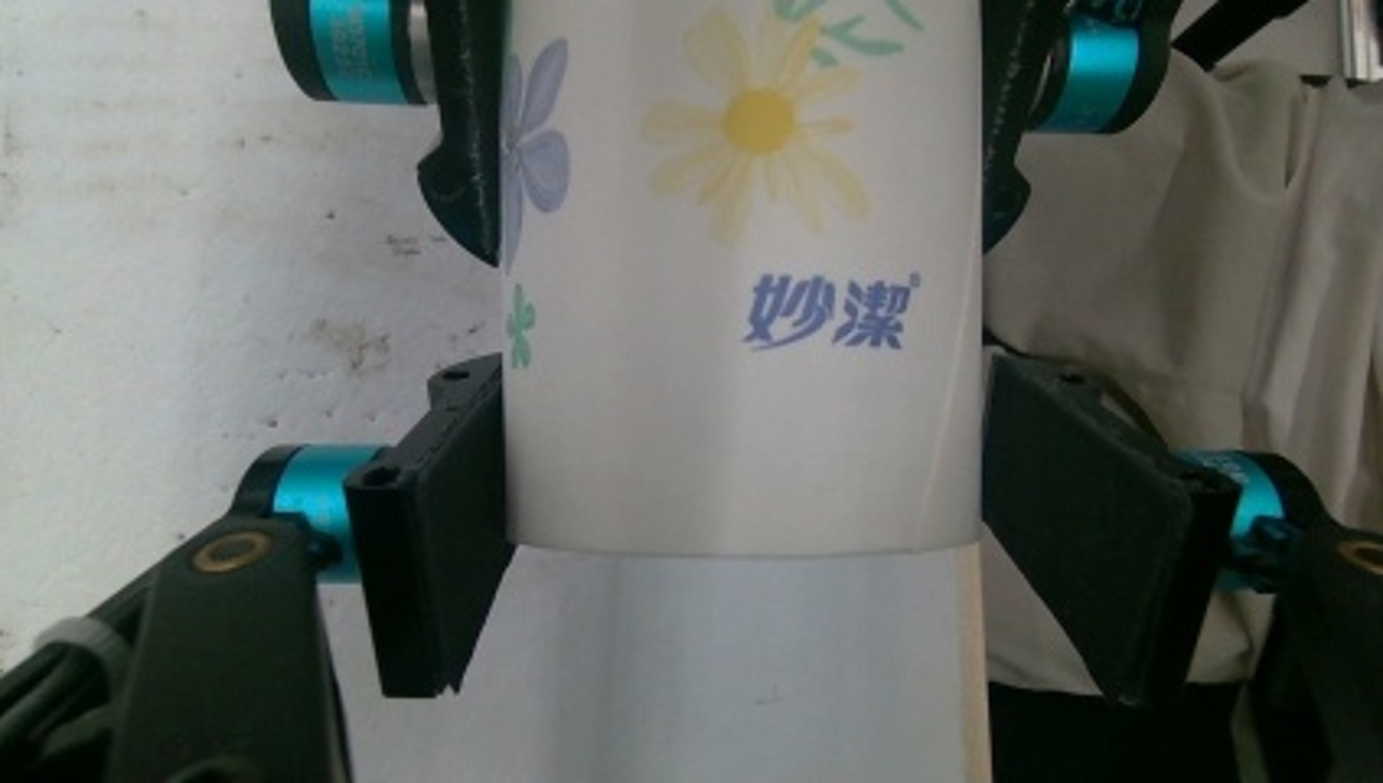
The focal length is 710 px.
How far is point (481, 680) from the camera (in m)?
0.191
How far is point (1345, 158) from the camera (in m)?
0.354
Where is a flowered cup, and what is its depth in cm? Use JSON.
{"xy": [742, 252], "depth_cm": 5.9}
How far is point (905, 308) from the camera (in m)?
0.072
